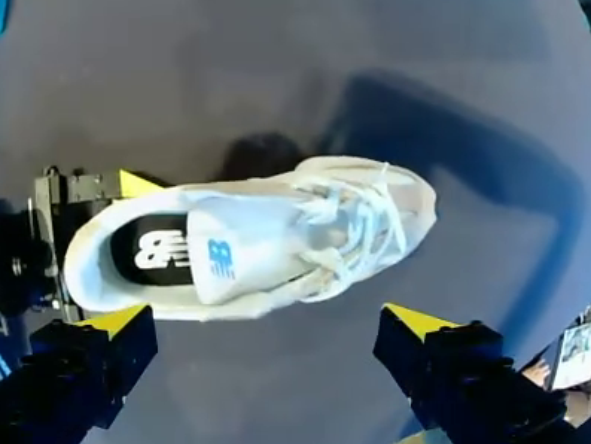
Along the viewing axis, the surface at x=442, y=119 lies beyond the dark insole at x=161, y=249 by 3.2 inches.
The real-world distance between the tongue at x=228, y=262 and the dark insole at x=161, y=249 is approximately 2.9 inches.
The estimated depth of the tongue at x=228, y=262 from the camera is 7.2 inches.
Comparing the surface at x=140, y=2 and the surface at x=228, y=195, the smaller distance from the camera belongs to the surface at x=228, y=195.
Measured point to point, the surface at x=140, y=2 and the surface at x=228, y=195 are 9.0 inches apart.
